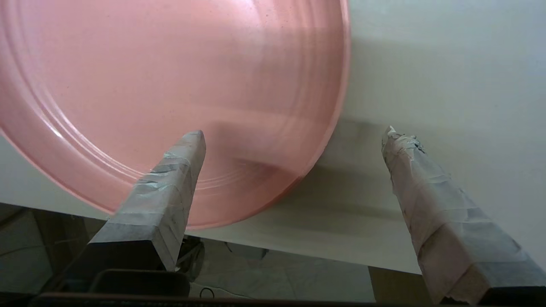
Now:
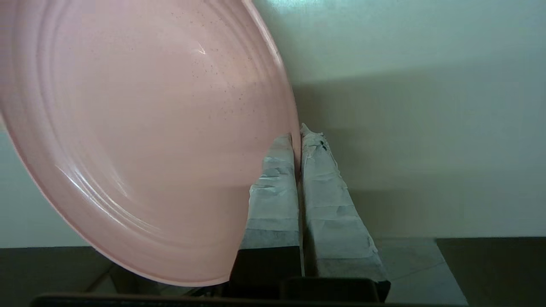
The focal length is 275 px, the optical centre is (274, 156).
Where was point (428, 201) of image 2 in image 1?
[373, 240]
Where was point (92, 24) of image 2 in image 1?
out of view
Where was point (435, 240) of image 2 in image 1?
[369, 270]
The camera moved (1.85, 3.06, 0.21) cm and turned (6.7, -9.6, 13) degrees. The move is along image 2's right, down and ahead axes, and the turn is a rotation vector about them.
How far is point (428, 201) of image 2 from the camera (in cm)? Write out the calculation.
Same point in image 1: (373, 240)
Lens distortion: small
Without the rotation = (373, 240) rotated by (-6.7, 9.6, -13) degrees = (457, 252)
Disparity in y = 252 − 201 = 51 px
Pixels from centre = 252 − 156 = 96 px
Depth = (focal length × move down − pixels from centre × move ahead) ÷ disparity = (275 × 3.06 − 96 × 0.21) ÷ 51 = (841.5 − 20.16) ÷ 51 = 821.34 ÷ 51 = 16.1 cm
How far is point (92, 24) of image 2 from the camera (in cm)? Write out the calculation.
Same point in image 1: out of view, so can't triangulate
Estimated depth ≈ 14.9 cm
